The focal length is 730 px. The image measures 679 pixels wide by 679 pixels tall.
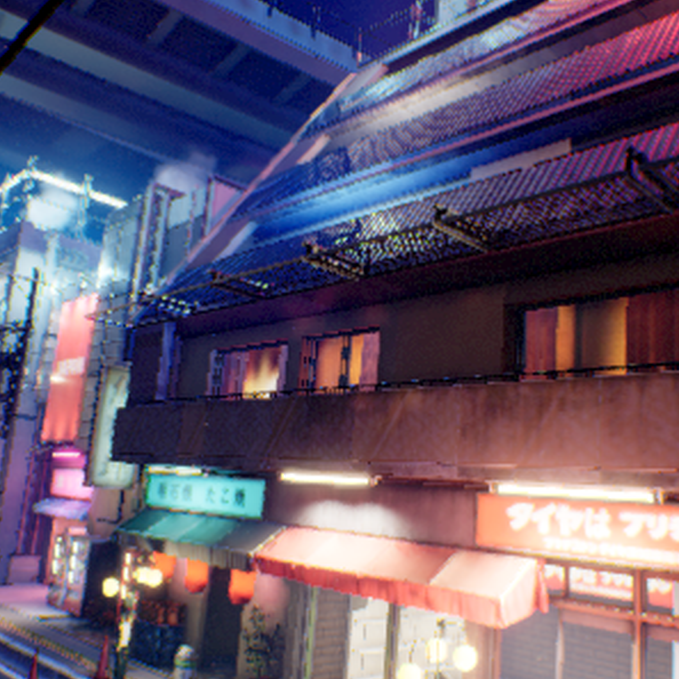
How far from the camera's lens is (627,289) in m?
9.84

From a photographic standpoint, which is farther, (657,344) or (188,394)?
(188,394)

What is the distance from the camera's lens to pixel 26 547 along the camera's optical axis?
85.6ft

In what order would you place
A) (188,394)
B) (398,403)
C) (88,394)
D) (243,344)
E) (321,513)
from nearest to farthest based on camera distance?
1. (398,403)
2. (321,513)
3. (243,344)
4. (188,394)
5. (88,394)

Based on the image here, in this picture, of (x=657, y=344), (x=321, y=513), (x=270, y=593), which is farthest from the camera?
(x=270, y=593)

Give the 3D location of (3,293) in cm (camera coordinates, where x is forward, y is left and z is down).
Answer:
(2944, 1322, -176)

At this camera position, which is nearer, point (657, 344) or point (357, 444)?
point (657, 344)

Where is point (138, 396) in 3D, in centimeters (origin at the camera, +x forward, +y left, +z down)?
(1641, 445, 129)

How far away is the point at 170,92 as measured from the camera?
123 ft

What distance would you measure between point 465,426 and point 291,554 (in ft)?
15.0

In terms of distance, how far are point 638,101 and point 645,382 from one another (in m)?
6.00

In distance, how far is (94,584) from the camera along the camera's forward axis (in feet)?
67.3

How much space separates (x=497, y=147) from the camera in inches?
539

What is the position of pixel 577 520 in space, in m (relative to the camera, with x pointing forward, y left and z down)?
(9.19, -3.05, 2.32)

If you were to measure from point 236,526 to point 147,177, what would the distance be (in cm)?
4543

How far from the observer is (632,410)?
793cm

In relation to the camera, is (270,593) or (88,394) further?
(88,394)

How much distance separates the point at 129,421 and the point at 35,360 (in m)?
12.4

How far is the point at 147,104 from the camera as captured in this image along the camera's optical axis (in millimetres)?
41862

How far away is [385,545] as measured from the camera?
445 inches

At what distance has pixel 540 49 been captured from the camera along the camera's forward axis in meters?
15.5

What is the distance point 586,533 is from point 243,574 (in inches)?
290

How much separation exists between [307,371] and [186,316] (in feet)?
9.42
